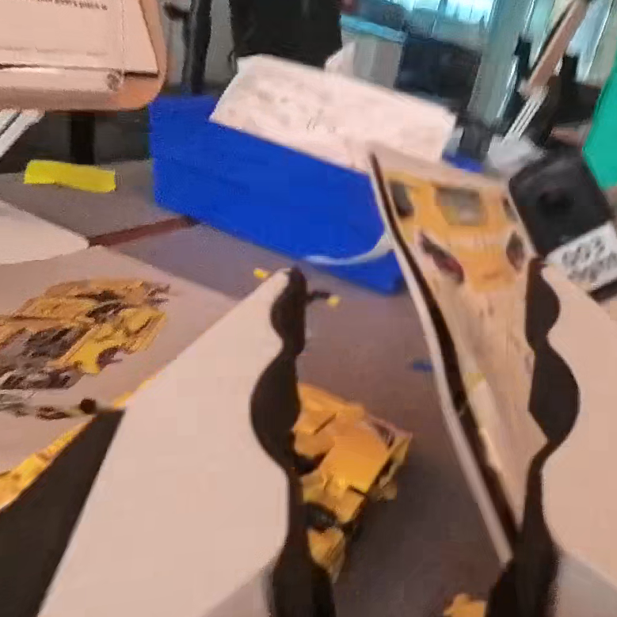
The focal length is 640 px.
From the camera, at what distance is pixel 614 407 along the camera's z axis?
8.5 cm

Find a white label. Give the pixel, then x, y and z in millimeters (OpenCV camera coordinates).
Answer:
(596,257), at (160, -27, 327)

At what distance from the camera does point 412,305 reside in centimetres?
56.7

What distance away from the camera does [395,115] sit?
687mm

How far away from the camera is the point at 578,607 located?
0.06 m

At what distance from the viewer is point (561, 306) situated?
0.11 m

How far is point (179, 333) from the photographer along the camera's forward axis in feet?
1.48

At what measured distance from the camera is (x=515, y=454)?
0.14 metres
